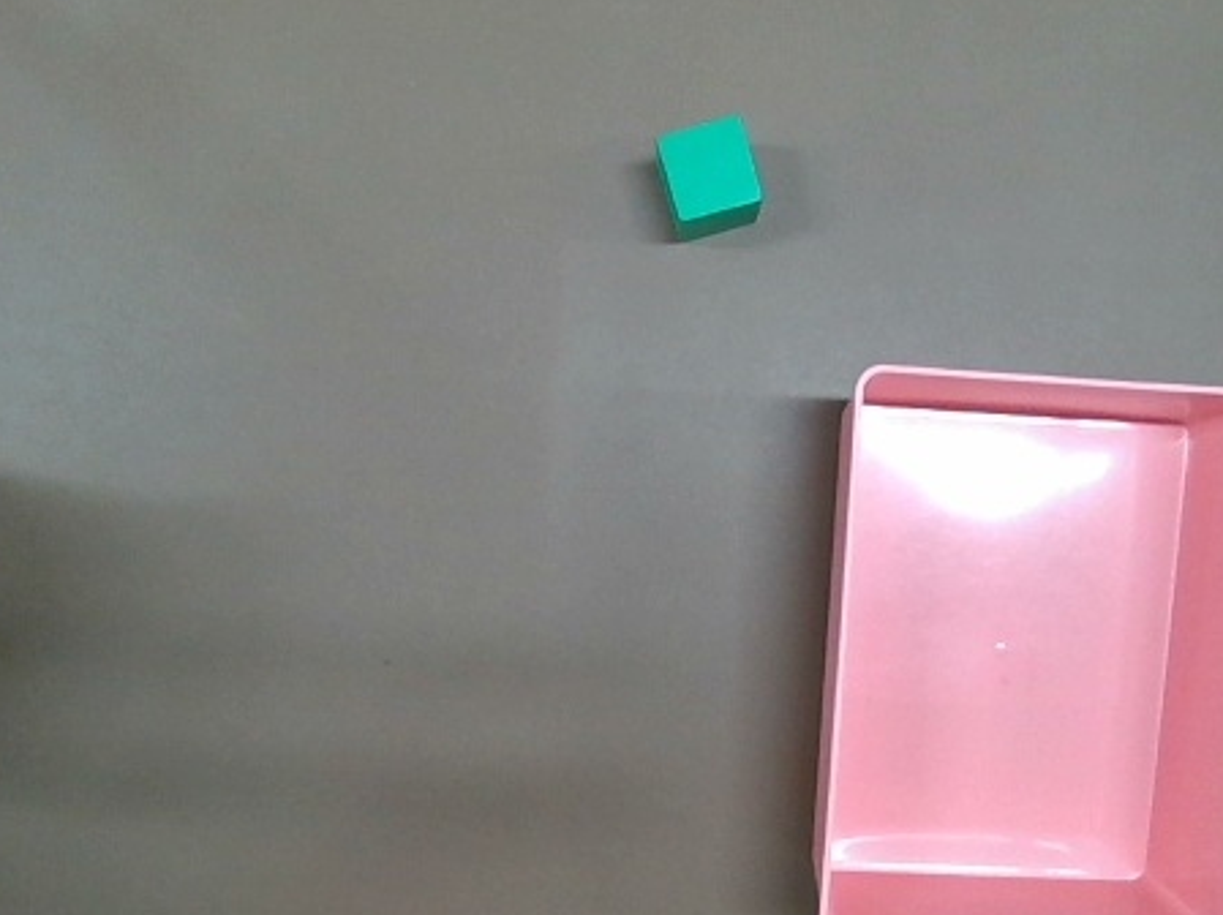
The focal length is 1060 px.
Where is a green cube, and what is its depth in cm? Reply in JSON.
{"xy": [706, 167], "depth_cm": 58.5}
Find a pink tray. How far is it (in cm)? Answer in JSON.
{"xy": [1058, 556], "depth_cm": 66.9}
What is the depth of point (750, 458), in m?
0.654
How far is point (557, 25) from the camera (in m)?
0.620
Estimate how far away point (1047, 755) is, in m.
0.684
